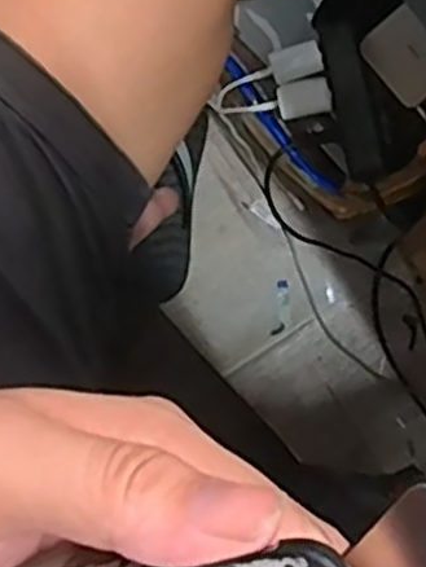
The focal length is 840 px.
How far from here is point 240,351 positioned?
930mm

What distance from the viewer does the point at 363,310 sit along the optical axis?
921 millimetres

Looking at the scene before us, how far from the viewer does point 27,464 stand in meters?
0.190

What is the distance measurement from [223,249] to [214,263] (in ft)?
0.061

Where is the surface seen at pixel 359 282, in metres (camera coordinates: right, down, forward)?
(0.162, -0.002, 0.922)

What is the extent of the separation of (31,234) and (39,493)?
23.9 centimetres

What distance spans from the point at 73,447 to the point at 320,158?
0.555 metres

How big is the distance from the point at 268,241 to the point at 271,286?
0.051 m

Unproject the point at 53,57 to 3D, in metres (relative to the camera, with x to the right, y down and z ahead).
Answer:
(-0.074, -0.105, 0.385)

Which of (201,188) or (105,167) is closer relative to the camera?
(105,167)

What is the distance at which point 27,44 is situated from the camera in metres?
0.381

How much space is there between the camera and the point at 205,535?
0.592 feet

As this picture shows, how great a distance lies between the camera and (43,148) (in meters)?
0.399

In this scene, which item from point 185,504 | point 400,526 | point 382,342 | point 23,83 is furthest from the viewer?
point 382,342

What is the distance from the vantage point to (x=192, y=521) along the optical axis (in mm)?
181

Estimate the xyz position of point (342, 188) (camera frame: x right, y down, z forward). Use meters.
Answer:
(0.111, -0.082, 0.709)

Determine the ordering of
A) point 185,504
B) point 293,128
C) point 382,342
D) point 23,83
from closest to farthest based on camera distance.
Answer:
point 185,504
point 23,83
point 293,128
point 382,342

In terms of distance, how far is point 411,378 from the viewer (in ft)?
2.997

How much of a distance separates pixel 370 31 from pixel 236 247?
1.059ft

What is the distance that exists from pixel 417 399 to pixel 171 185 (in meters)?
0.354

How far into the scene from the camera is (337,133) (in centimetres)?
68.6

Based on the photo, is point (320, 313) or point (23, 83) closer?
point (23, 83)

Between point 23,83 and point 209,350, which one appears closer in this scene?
point 23,83
